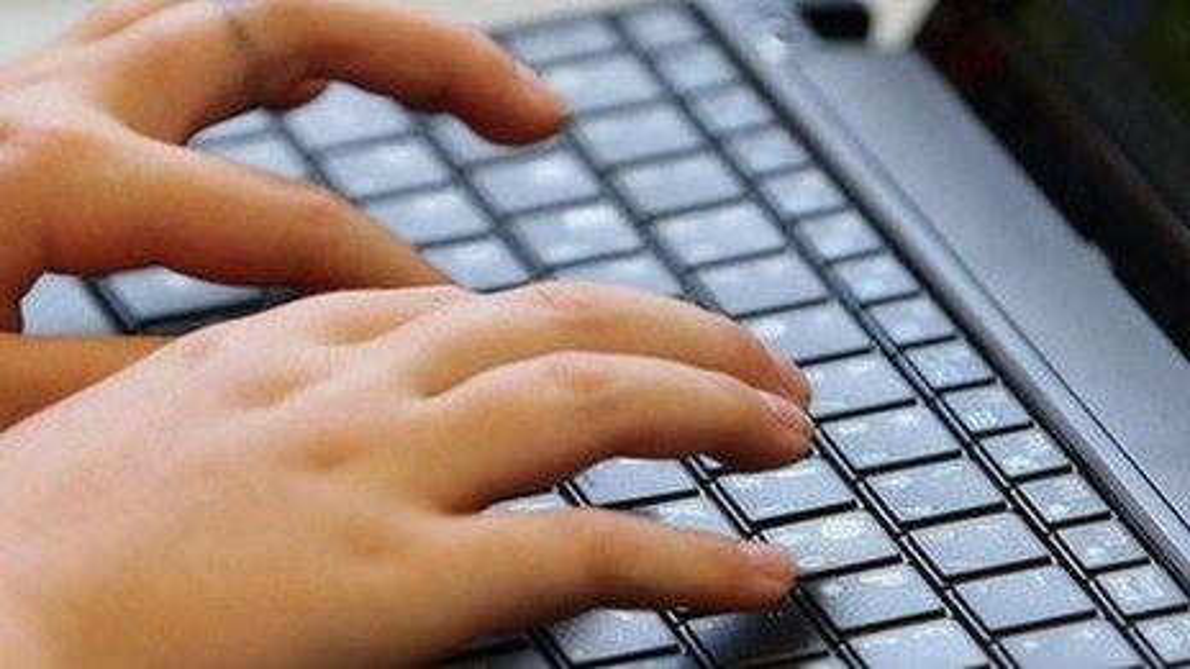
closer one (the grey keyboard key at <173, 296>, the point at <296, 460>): The point at <296, 460>.
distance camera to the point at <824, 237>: 27.9 inches.
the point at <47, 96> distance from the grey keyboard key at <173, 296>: 1.5 inches.
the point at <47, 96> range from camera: 26.8 inches.
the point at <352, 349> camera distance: 24.6 inches.
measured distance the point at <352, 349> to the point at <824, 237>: 4.4 inches.
